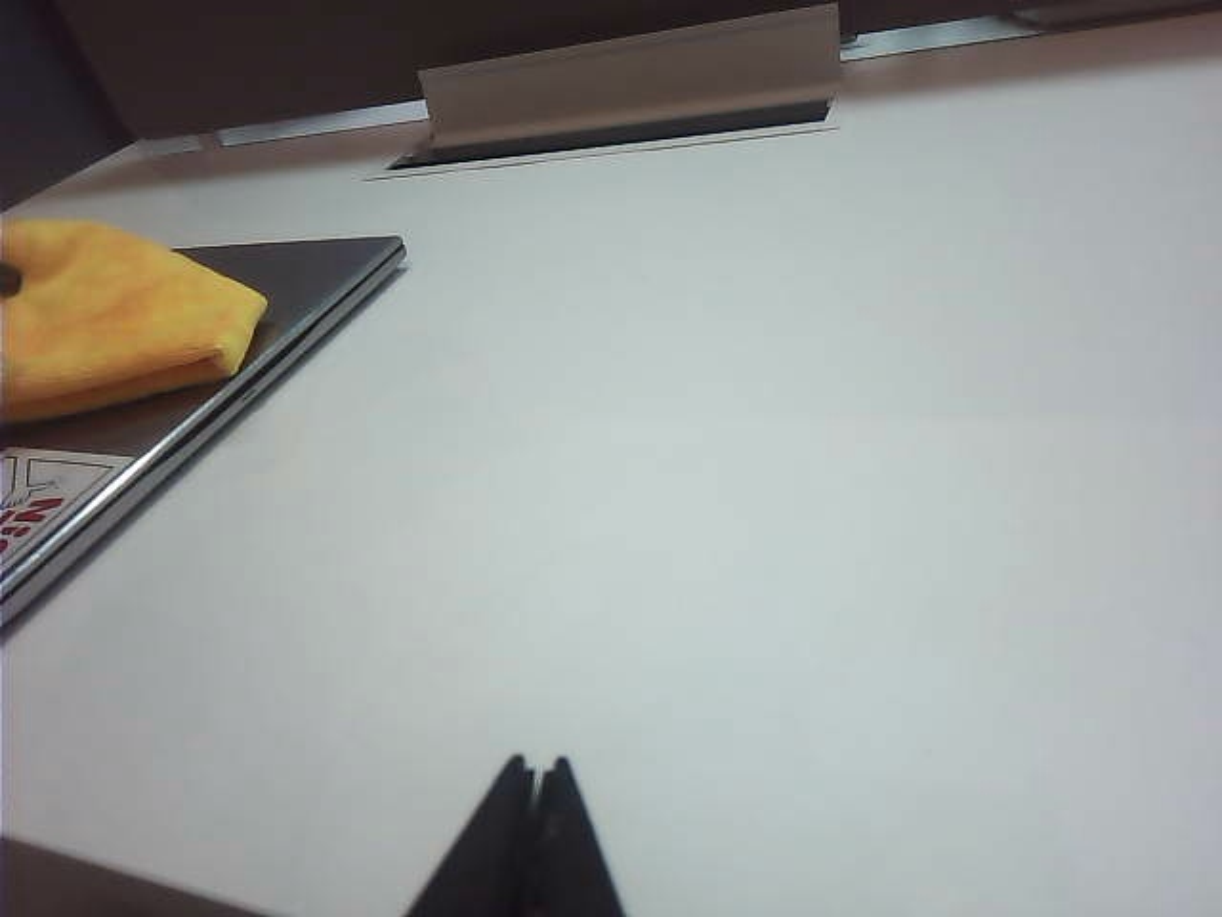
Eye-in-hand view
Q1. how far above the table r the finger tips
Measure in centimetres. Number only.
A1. 11.9

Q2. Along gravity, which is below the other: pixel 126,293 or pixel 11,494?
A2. pixel 11,494

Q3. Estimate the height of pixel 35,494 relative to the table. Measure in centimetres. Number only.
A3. 1.9

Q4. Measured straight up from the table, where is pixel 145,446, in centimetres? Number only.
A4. 1.8

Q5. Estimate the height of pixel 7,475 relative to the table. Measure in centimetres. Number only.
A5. 1.9

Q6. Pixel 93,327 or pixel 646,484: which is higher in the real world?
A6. pixel 93,327

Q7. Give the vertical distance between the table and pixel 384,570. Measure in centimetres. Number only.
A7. 0.0

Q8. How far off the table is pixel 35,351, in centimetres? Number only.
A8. 5.5

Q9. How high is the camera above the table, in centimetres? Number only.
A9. 20.2

